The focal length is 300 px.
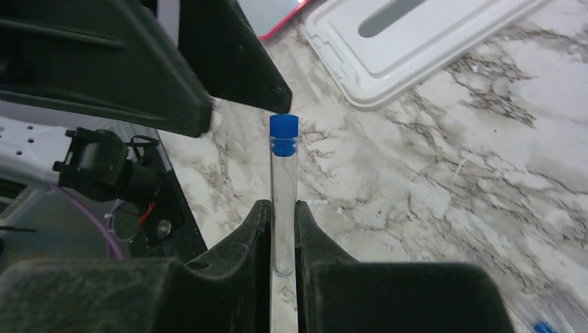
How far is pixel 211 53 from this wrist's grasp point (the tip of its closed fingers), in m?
0.092

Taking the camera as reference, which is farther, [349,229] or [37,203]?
[37,203]

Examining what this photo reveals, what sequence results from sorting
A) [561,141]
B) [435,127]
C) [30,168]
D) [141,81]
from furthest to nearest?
[30,168]
[435,127]
[561,141]
[141,81]

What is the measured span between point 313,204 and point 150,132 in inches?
14.83

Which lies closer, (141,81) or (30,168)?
(141,81)

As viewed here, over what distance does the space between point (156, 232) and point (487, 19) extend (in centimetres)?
52.5

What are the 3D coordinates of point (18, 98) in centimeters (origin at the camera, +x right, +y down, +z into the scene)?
(-9.1, -2.3, 9.8)

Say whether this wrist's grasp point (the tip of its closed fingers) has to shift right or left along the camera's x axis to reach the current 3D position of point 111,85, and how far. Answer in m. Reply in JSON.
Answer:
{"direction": "left", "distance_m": 0.056}

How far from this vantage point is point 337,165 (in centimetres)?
37.1

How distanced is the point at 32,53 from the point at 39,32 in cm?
1.1

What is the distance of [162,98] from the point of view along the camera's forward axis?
9.6 cm

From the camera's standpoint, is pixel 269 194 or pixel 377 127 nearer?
pixel 377 127

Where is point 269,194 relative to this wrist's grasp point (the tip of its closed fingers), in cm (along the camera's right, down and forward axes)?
(-3.0, 1.6, 25.0)

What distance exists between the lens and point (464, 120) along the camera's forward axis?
1.054 feet

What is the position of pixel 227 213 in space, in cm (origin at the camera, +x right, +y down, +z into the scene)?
(-9.5, 6.3, 42.1)

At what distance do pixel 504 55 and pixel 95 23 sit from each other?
1.254 ft

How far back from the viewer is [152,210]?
1.595 feet

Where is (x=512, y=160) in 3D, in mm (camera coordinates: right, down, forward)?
(209, -7, 287)

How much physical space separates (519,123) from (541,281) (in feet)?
0.484

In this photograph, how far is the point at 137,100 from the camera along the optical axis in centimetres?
9.8

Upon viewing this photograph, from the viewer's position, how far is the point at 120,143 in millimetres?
421

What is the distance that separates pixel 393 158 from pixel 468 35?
0.164 metres

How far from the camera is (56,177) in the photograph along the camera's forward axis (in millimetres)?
372

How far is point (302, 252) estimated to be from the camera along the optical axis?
0.270ft

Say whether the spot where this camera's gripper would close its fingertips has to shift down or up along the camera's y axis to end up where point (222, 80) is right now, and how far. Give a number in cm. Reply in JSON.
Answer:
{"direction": "up", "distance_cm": 6.7}

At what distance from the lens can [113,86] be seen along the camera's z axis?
9.9 centimetres

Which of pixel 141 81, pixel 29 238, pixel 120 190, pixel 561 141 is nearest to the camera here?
pixel 141 81
